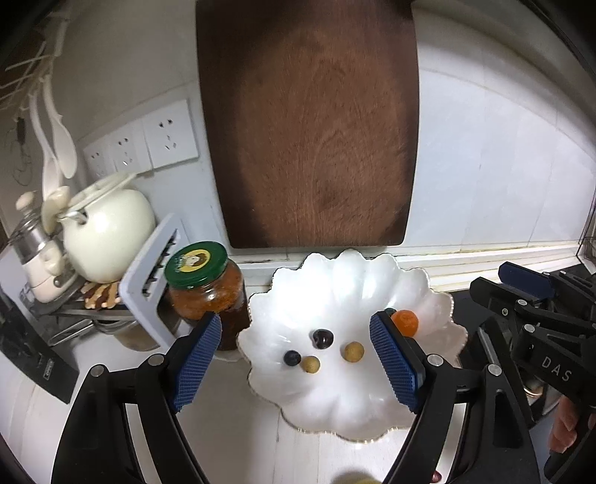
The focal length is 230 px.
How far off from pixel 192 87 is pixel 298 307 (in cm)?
35.5

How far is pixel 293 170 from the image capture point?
278mm

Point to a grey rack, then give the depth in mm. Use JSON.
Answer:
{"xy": [148, 286], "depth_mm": 242}

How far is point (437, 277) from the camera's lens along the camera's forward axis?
0.387m

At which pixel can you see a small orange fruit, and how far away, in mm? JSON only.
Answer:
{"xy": [406, 322], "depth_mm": 272}

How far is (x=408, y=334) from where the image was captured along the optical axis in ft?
0.880

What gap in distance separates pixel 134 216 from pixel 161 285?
0.101 m

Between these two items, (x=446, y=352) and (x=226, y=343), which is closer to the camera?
(x=446, y=352)

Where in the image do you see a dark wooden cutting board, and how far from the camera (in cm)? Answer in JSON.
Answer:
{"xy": [309, 126], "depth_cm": 24.6}

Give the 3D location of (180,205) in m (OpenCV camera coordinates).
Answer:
(-0.192, -0.062, 0.341)

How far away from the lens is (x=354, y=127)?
9.58 inches

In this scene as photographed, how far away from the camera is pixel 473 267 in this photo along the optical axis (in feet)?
1.240

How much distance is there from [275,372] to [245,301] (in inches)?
3.91

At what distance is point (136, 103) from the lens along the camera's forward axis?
0.236 m

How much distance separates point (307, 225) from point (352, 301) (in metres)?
0.144

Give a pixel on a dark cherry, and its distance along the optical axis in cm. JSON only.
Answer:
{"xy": [322, 338], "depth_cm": 28.2}

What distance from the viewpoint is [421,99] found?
0.770ft

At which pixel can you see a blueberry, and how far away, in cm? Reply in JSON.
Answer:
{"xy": [292, 358], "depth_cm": 26.8}

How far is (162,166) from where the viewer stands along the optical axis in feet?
0.987

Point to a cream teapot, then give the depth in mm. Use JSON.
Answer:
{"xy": [107, 231], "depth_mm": 213}

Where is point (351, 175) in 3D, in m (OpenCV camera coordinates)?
(0.068, -0.085, 0.278)

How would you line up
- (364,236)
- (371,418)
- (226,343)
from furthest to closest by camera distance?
(364,236), (226,343), (371,418)

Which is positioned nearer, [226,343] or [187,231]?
[226,343]
